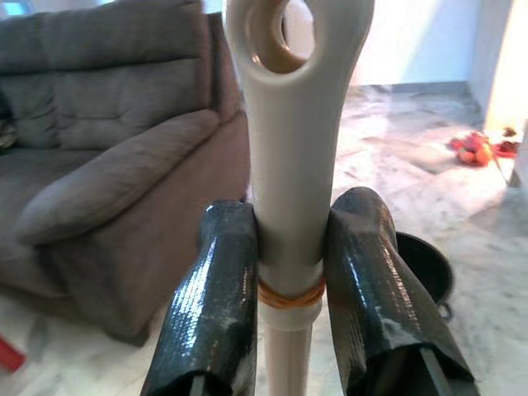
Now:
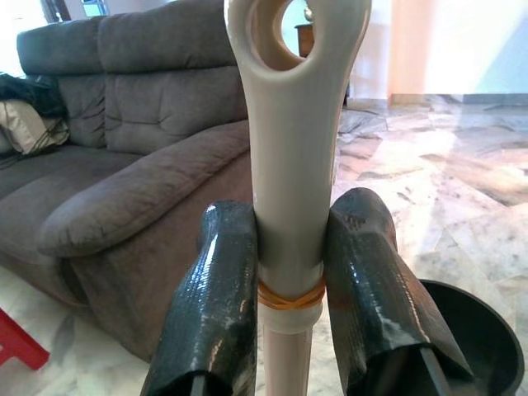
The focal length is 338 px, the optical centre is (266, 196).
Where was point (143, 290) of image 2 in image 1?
[128, 269]
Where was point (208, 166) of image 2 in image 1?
[178, 150]
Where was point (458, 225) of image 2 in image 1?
[397, 193]
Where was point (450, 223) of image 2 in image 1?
[391, 192]
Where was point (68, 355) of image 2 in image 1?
[46, 354]
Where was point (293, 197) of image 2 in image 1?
moved
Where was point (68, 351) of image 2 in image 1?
[46, 349]
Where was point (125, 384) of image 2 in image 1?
[113, 368]
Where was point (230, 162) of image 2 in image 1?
[196, 147]
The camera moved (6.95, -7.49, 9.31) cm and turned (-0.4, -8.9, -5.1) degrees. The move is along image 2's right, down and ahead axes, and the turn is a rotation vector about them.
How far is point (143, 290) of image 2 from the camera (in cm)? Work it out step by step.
Match in image 1: (128, 269)
Lens distortion: small
Corrected for the turn = (128, 269) rotated by (0.4, 8.9, 5.1) degrees = (181, 253)
Disparity in x = 181 - 143 = 38 px
Pixels from centre = 181 - 266 = -85 px
Depth = (focal length * move right - pixels from centre * move ahead) / disparity = (338 * 6.95 - (-85) * 9.31) / 38 = (2349.1 - (-791.35)) / 38 = 3140.45 / 38 = 82.6 cm
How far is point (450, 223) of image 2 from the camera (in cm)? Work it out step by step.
Match in image 1: (391, 192)
Lens distortion: small
Corrected for the turn = (391, 192) rotated by (0.4, 8.9, 5.1) degrees = (455, 204)
Disparity in y = 204 - 223 = -19 px
Pixels from centre = 204 - 196 = 8 px
Depth = (focal length * move down - pixels from centre * move ahead) / disparity = (338 * (-7.49) - 8 * 9.31) / (-19) = (-2531.62 - 74.48) / (-19) = -2606.1 / (-19) = 137.2 cm
